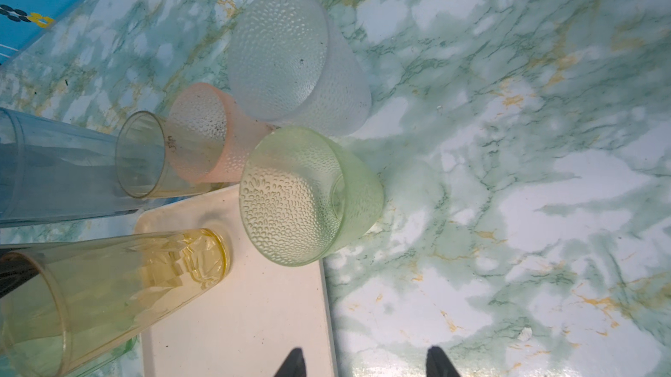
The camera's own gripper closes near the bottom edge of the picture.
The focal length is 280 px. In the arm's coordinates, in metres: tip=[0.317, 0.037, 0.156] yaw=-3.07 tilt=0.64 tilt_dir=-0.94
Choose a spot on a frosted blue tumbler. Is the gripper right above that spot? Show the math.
Frosted blue tumbler: pixel (33, 172)
Where the gripper would land: (429, 277)
Error right in the image ≈ -0.277 m
Error up in the image ≈ 0.078 m
Image right, in the arm's axes = (cos(yaw), sin(yaw)) = (cos(-3.07), sin(-3.07)) = (-0.997, -0.072)
Image up, in the arm's axes = (-sin(yaw), cos(yaw)) = (0.072, -0.997)
Move = error right * image right + error up * image up = -0.277 * (-0.997, -0.072) + 0.078 * (0.072, -0.997) = (0.282, -0.058) m
Target = tip + move = (0.317, 0.037) + (0.282, -0.058) = (0.599, -0.021) m
Length of the move = sqrt(0.282^2 + (-0.058)^2) = 0.288 m
Lined up (within 0.02 m)? 0.288 >= 0.02, so no
